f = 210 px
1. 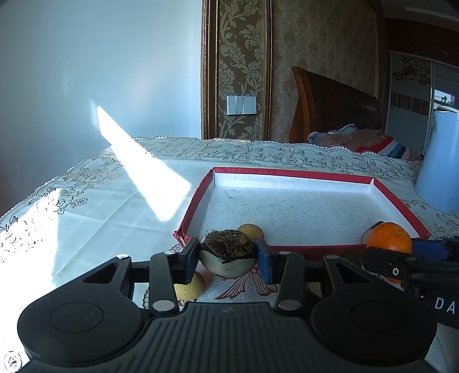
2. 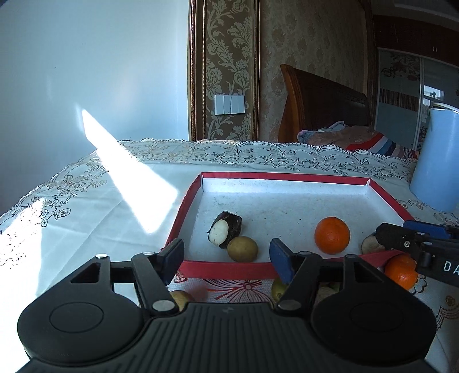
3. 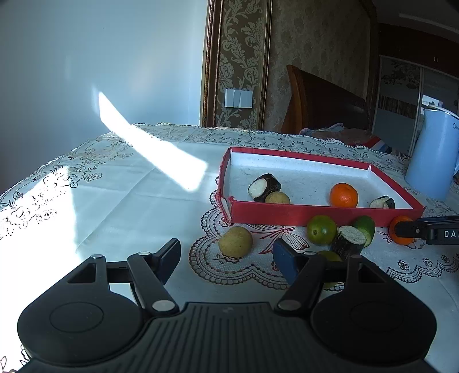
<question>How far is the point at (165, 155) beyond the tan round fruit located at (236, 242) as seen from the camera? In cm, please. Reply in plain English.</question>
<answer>The extra depth of the point at (165, 155) over the tan round fruit located at (236, 242) is 24.3 centimeters.</answer>
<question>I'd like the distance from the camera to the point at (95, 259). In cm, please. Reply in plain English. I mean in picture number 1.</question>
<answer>The range from the camera to the point at (95, 259) is 20.5 centimeters.</answer>
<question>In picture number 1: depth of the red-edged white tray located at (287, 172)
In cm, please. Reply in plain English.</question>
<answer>The camera is separated from the red-edged white tray located at (287, 172) by 36.1 centimeters.</answer>
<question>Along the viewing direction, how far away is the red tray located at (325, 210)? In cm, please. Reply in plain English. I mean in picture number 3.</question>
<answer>The camera is separated from the red tray located at (325, 210) by 22.1 centimeters.</answer>
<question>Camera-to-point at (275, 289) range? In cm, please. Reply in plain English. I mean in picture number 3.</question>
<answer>The point at (275, 289) appears at a camera distance of 16.1 centimeters.</answer>
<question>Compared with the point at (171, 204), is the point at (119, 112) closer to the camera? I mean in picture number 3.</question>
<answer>No.</answer>
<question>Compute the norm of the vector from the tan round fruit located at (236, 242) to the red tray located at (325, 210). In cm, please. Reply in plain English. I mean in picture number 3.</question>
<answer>The direct distance between the tan round fruit located at (236, 242) and the red tray located at (325, 210) works out to 11.1 centimeters.</answer>
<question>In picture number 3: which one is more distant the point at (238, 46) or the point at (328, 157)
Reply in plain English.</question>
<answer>Of the point at (238, 46) and the point at (328, 157), the more distant from the viewpoint is the point at (238, 46).</answer>
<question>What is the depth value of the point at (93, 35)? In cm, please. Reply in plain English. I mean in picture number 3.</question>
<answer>The estimated depth of the point at (93, 35) from the camera is 52.5 centimeters.</answer>
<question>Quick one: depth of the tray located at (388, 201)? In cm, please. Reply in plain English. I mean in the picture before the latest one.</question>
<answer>The tray located at (388, 201) sits 28.3 centimeters from the camera.</answer>
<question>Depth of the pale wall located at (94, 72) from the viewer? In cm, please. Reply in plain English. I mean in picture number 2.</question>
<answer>The distance from the camera to the pale wall located at (94, 72) is 59.6 centimeters.</answer>
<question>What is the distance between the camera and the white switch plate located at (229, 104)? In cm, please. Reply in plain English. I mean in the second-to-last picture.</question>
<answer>Relative to the camera, the white switch plate located at (229, 104) sits at a depth of 93.5 centimeters.</answer>
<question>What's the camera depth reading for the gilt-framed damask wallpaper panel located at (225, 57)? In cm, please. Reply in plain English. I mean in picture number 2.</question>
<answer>The gilt-framed damask wallpaper panel located at (225, 57) is at a depth of 83.0 centimeters.</answer>
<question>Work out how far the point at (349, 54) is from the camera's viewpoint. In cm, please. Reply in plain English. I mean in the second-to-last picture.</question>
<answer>The depth of the point at (349, 54) is 162.9 centimeters.</answer>
